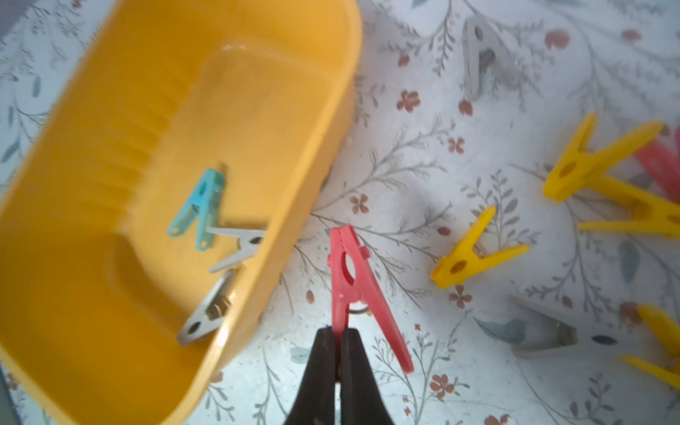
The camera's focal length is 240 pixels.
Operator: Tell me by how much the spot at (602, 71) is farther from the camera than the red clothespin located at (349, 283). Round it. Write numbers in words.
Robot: Six centimetres
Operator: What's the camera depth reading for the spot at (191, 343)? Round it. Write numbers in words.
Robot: Sixteen centimetres
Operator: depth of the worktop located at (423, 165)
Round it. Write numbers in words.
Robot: Seventeen centimetres
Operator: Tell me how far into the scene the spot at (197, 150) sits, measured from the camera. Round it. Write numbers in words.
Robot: Nineteen centimetres
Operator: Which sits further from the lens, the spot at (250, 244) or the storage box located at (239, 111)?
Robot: The storage box located at (239, 111)
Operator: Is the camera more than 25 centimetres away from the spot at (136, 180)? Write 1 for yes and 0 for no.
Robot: 0
